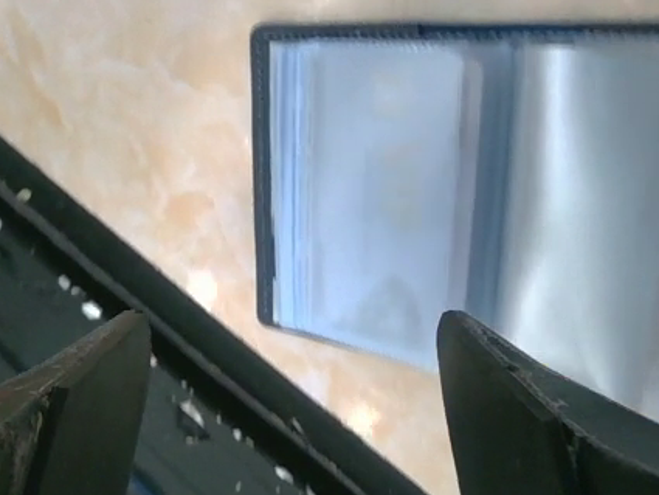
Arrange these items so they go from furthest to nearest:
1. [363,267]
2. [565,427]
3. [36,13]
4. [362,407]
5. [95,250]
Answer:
[95,250]
[36,13]
[362,407]
[363,267]
[565,427]

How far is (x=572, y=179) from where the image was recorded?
6.73 inches

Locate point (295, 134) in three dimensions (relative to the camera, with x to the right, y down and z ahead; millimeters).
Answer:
(-11, -35, 209)

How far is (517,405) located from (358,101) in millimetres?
117

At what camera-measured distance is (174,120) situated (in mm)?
241

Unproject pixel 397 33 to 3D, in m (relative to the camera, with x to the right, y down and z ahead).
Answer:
(0.019, -0.061, 0.191)

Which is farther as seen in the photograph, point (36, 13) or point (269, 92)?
point (36, 13)

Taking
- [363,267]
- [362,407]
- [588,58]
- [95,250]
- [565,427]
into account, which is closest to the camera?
[565,427]

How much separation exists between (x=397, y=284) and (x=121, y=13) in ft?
0.464

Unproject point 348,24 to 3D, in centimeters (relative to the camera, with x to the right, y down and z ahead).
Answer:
(0.5, -6.7, 20.0)

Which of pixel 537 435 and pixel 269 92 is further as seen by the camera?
pixel 269 92

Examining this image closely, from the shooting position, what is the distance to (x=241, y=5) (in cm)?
21.6

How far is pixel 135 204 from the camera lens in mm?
261

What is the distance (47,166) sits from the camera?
0.280m

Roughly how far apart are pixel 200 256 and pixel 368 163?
8.7cm

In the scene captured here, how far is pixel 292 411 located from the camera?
0.838 ft

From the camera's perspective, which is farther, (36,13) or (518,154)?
(36,13)

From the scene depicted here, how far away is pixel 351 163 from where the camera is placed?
20.0cm

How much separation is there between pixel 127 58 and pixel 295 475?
17.0cm

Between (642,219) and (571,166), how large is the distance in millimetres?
23

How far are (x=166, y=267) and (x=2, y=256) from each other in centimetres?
9.9

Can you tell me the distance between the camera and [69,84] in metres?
0.262

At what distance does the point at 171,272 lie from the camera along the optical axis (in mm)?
261
